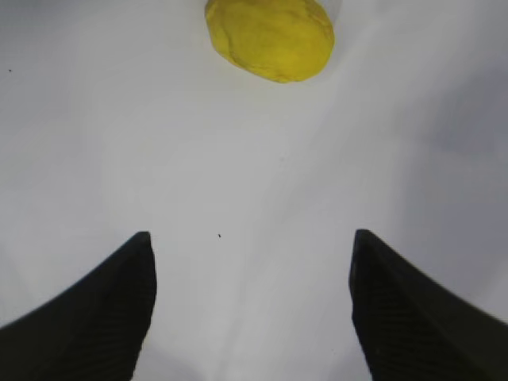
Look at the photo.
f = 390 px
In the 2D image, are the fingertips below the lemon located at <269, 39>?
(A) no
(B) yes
(B)

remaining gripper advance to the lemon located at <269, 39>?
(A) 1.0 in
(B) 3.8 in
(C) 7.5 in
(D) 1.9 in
(B)

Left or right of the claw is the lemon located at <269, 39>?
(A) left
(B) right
(B)

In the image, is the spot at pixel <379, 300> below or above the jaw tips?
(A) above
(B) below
(B)

